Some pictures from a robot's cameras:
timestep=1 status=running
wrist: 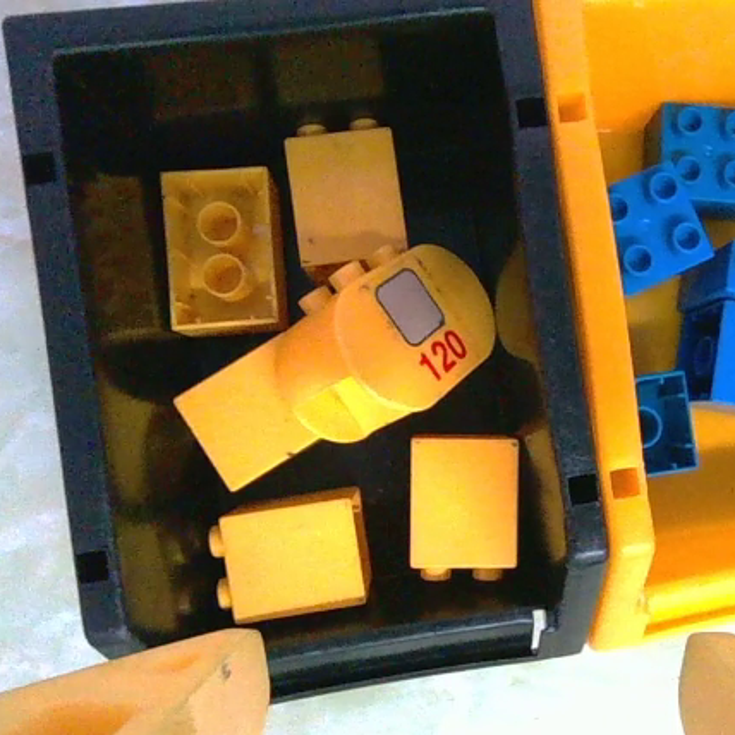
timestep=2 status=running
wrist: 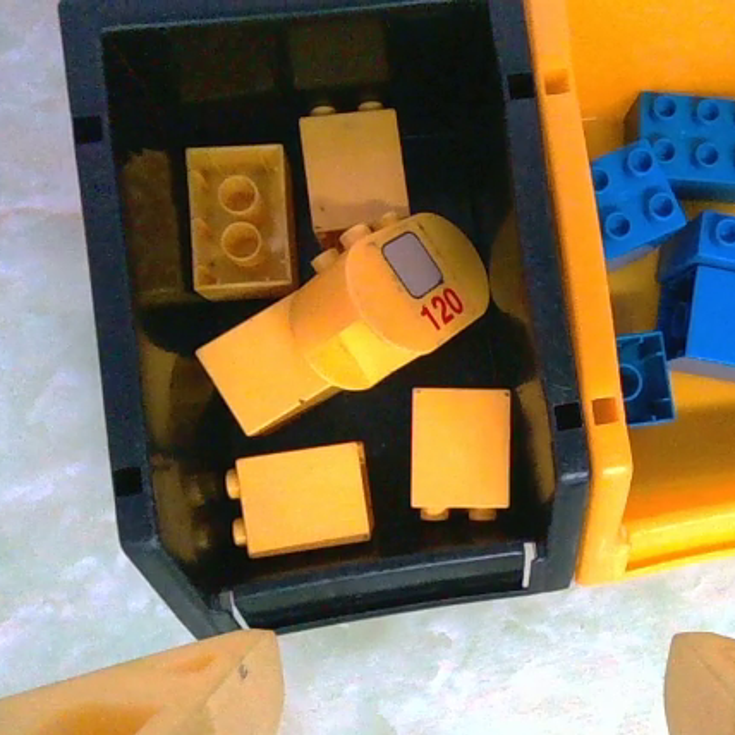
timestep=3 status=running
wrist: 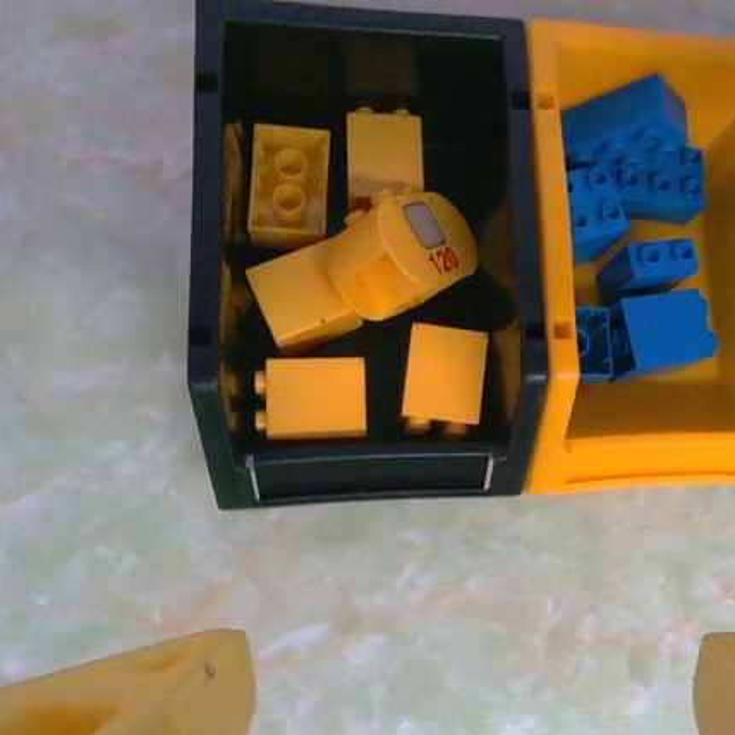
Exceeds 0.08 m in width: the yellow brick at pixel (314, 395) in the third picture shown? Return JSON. {"result": false}
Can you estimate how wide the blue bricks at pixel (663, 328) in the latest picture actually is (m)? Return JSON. {"result_m": 0.043}
